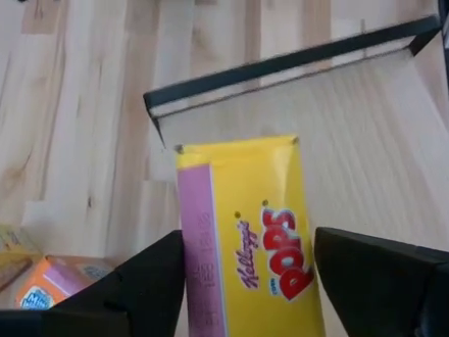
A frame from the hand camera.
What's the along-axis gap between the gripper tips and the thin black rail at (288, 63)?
0.131 m
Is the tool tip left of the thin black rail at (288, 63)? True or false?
true
